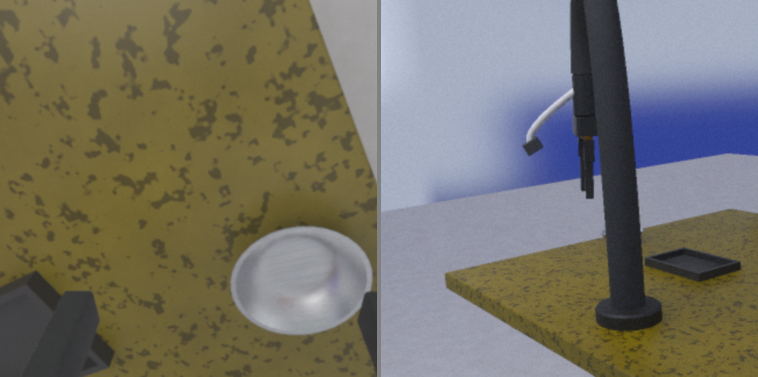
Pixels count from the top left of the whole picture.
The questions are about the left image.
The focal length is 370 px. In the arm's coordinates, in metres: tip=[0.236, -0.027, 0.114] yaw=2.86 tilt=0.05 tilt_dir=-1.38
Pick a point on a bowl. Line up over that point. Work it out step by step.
Bowl: at (301, 280)
Spot straight below the gripper: (232, 168)
Error right in the image ≈ 0.046 m
Error up in the image ≈ -0.078 m
Image right, in the arm's axes = (cos(yaw), sin(yaw)) = (cos(2.86), sin(2.86)) = (-0.961, 0.278)
Image up, in the arm's axes = (-sin(yaw), cos(yaw)) = (-0.278, -0.961)
Move = error right × image right + error up × image up = 0.046 × (-0.961, 0.278) + (-0.078) × (-0.278, -0.961) = (-0.023, 0.088) m
Goal = tip + move = (0.236, -0.027) + (-0.023, 0.088) = (0.213, 0.061) m
Length of the move = √((-0.023)² + 0.088²) = 0.091 m
Already lined up (within 0.02 m)? 0.091 ≥ 0.02, so no
